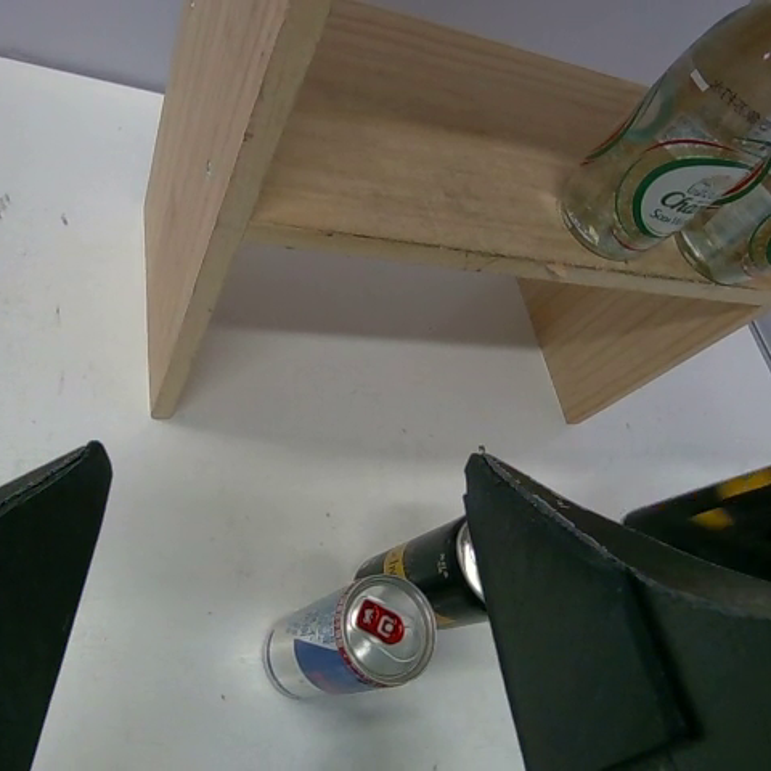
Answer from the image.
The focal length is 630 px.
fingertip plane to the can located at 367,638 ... 0.020 metres
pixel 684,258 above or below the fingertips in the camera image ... above
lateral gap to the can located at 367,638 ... 0.034 metres right
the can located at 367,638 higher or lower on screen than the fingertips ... lower
